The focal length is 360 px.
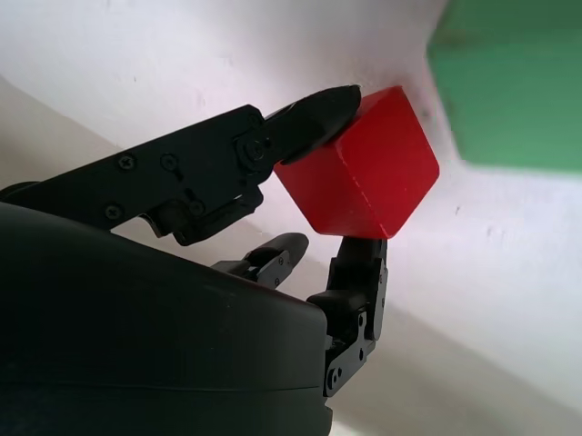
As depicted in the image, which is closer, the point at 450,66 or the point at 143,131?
the point at 450,66

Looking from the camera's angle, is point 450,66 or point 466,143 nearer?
point 450,66

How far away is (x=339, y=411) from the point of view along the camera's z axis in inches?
37.51

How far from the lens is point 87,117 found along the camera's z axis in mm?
588

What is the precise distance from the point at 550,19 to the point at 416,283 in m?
0.43

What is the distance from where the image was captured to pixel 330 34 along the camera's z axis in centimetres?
16.7

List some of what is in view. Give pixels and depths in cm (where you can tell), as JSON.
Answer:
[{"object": "green block", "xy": [510, 82], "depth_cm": 8.4}, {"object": "red block", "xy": [363, 177]}]

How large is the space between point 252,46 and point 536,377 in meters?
0.73

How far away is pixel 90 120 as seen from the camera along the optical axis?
1.951ft

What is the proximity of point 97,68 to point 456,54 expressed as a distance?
0.39 m

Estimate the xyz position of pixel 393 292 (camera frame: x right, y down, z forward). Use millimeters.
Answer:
(159, 123, 598)

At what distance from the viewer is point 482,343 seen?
1.987 ft

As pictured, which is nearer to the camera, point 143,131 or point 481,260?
point 481,260

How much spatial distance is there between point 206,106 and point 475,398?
110.2cm

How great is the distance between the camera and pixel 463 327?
1.871 ft

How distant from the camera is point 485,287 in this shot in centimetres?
35.8

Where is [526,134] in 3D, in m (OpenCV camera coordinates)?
(0.061, -0.023, 0.095)

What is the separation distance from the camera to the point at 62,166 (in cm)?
69.7
